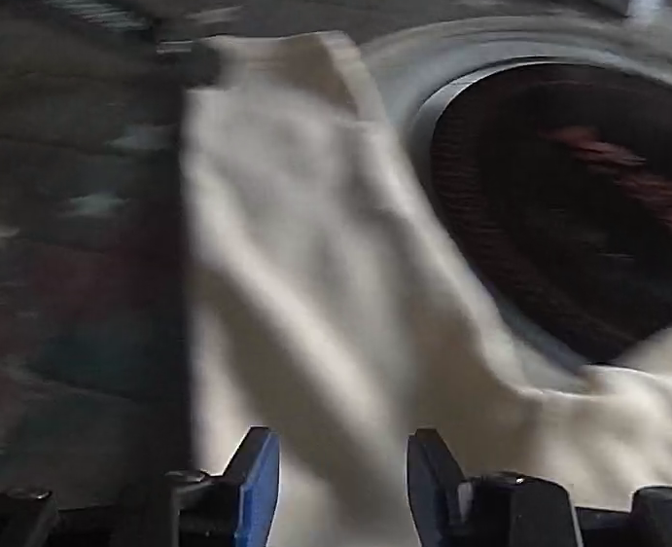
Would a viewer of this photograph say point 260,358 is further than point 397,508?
Yes

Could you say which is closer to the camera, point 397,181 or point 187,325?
point 187,325

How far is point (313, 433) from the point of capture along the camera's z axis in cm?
19.9

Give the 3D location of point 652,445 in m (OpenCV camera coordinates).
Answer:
(0.098, 0.053, 0.204)

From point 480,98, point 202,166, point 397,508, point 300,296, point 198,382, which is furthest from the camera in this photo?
point 480,98

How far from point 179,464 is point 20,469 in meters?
0.05

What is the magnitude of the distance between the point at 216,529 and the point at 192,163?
203mm

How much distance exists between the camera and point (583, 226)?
0.29 metres

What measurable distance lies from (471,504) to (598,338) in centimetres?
16.9

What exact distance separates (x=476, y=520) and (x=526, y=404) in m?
0.11

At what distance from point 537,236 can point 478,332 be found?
0.08 meters

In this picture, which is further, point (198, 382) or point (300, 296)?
point (300, 296)

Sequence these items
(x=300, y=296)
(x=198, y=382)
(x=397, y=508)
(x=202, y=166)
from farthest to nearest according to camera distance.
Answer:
1. (x=202, y=166)
2. (x=300, y=296)
3. (x=198, y=382)
4. (x=397, y=508)

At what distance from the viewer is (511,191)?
0.982 ft

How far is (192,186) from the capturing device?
10.44 inches

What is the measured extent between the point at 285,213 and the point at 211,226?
2.9cm

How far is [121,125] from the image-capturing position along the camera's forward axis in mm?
302

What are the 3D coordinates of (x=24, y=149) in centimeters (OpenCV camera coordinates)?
(-13.4, -5.3, 28.6)

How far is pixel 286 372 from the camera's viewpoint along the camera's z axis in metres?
0.21

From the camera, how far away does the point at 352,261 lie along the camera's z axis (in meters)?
0.25

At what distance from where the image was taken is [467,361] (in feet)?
0.70

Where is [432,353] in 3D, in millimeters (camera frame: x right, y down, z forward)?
(30, 25, 221)

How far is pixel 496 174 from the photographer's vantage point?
30.5 cm
